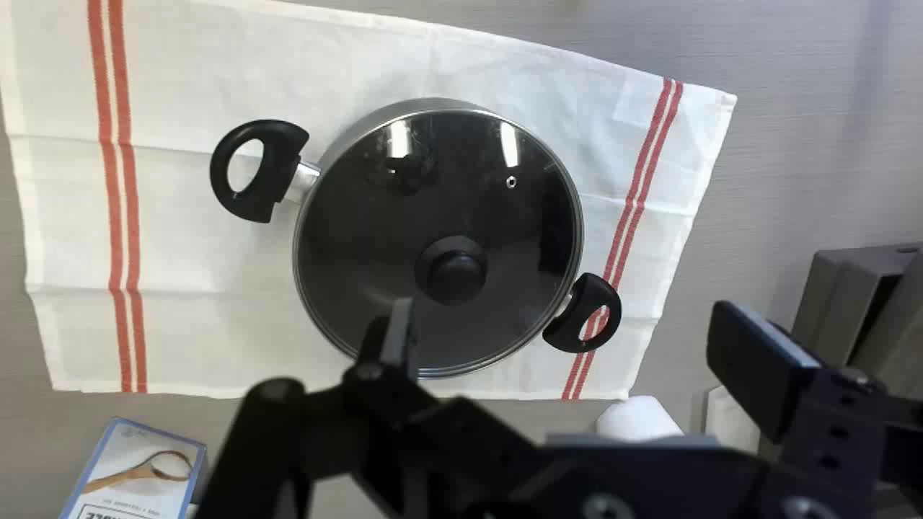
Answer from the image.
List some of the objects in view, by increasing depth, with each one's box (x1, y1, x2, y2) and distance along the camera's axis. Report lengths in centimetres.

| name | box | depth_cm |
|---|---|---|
| black pot with lid | [211, 98, 621, 378] | 43.9 |
| white blue box | [59, 417, 206, 519] | 54.5 |
| gray plastic object | [791, 243, 923, 366] | 63.5 |

